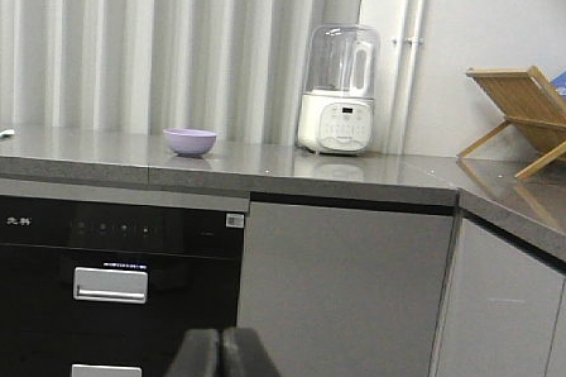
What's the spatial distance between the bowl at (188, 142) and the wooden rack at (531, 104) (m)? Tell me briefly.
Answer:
My estimate is 0.91 m.
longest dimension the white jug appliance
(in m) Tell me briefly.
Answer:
Around 0.36 m long.
